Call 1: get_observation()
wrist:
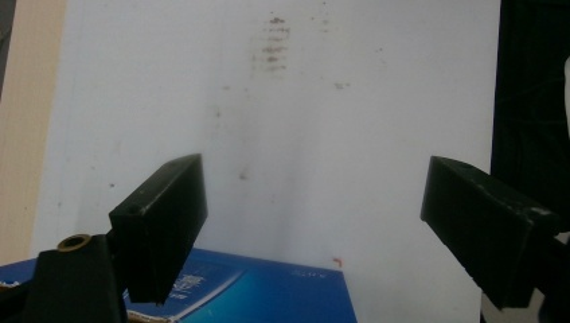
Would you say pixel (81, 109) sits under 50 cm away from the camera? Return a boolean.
true
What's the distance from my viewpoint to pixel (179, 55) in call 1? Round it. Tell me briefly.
About 34 cm.
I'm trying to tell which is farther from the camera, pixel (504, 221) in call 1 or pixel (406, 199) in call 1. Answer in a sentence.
The farther one is pixel (406, 199) in call 1.
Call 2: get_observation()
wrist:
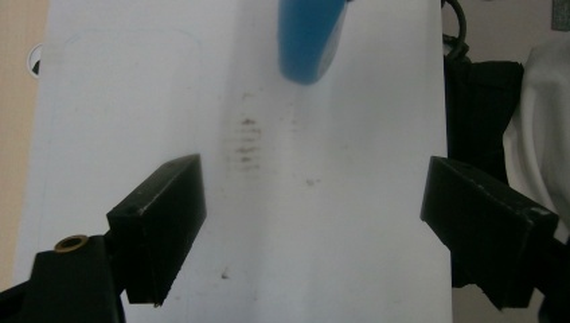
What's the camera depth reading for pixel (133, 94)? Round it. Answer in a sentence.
Pixel (133, 94) sits about 36 cm away.
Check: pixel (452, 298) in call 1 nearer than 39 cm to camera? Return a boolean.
true
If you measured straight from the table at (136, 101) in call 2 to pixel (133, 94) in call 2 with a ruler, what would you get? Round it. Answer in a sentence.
My estimate is 1 cm.
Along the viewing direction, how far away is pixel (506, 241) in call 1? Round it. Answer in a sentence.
Pixel (506, 241) in call 1 sits about 7 cm away.
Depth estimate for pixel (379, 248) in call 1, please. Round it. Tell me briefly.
Roughly 30 cm from the viewpoint.
